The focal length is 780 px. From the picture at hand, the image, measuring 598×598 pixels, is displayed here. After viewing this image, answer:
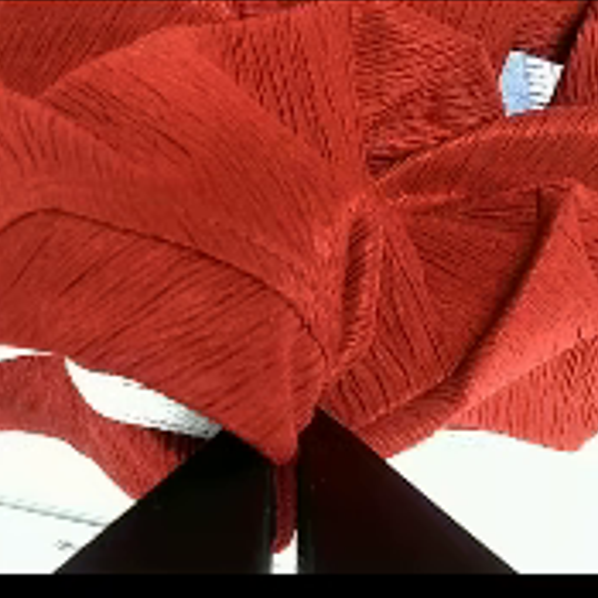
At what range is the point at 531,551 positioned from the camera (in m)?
0.37

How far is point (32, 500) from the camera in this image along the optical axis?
38.6 cm

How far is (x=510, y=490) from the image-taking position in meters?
0.35

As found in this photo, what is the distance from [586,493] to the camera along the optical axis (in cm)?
35.3

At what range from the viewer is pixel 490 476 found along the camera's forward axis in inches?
13.86

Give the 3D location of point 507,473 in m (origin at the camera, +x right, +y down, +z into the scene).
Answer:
(0.093, 0.078, 0.350)

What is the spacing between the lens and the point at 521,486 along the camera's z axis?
354 millimetres

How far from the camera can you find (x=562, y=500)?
1.166 feet

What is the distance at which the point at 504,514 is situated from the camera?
0.36 m

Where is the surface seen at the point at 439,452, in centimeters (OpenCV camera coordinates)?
(6.2, 6.8, 34.7)

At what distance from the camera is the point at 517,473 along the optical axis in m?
0.35
